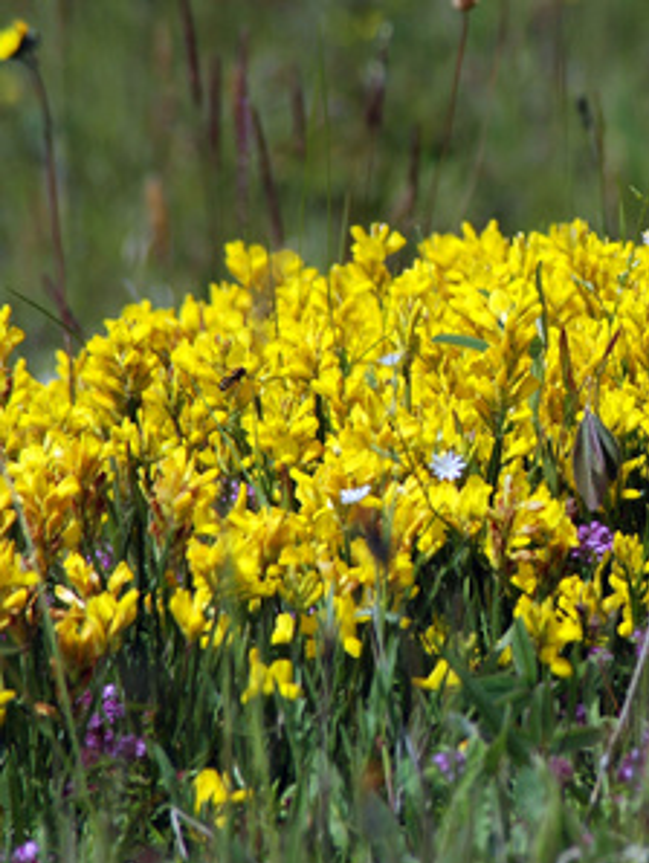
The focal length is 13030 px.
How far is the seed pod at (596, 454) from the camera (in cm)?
480.1
